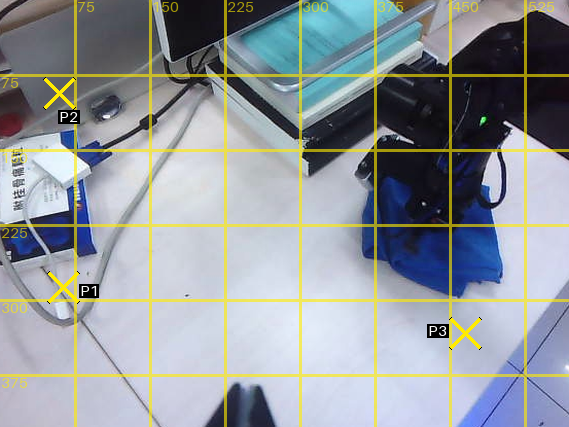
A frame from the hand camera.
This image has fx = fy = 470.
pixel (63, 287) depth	53.2 cm
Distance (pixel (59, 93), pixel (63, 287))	26.0 cm
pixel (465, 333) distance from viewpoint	52.4 cm
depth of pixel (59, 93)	61.7 cm
